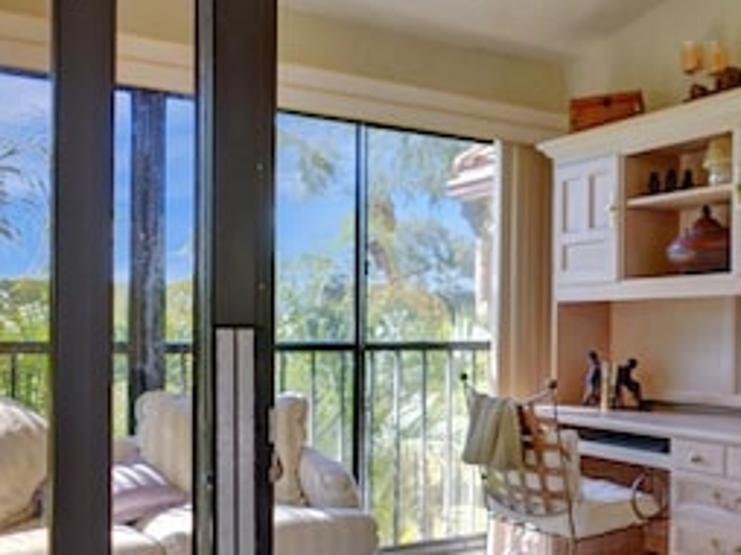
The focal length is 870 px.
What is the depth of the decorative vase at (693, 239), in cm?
379.9
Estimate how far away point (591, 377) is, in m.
4.451
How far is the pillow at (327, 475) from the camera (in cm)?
329.5
